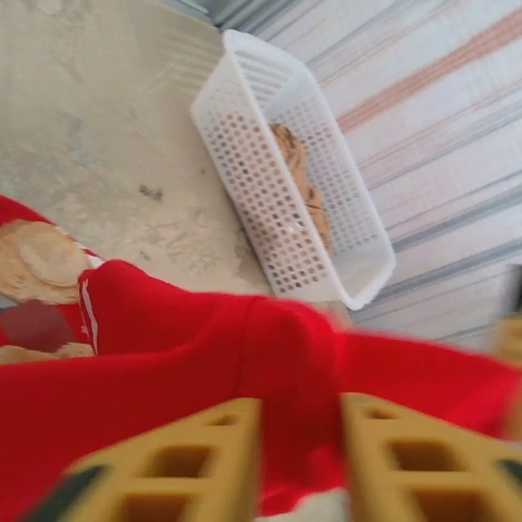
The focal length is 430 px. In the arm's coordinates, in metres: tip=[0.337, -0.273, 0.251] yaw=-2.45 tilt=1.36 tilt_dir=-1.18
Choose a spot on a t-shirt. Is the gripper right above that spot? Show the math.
T-shirt: pixel (169, 371)
Spot straight below the gripper: left of the image
Gap right in the image ≈ -0.002 m
Gap up in the image ≈ 0.024 m
Image right, in the arm's axes = (cos(yaw), sin(yaw)) = (cos(-2.45), sin(-2.45)) = (-0.770, -0.638)
Image up, in the arm's axes = (-sin(yaw), cos(yaw)) = (0.638, -0.770)
Move = gap right · image right + gap up · image up = -0.002 · (-0.770, -0.638) + 0.024 · (0.638, -0.770) = (0.017, -0.017) m
Goal = tip + move = (0.337, -0.273) + (0.017, -0.017) = (0.354, -0.290) m
Length of the move = √(0.017² + (-0.017)²) = 0.024 m
Lined up (within 0.02 m)? 0.024 ≥ 0.02, so no
